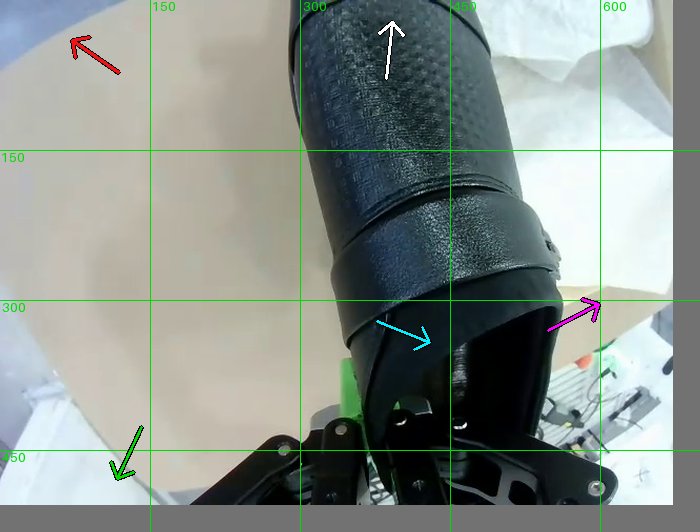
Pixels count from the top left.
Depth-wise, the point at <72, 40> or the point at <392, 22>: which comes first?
the point at <392, 22>
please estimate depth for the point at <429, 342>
0.09 meters
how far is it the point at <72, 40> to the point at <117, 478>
0.59 meters
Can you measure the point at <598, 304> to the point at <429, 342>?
0.56 meters
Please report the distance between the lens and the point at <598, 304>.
0.50 meters
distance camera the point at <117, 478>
0.46 meters
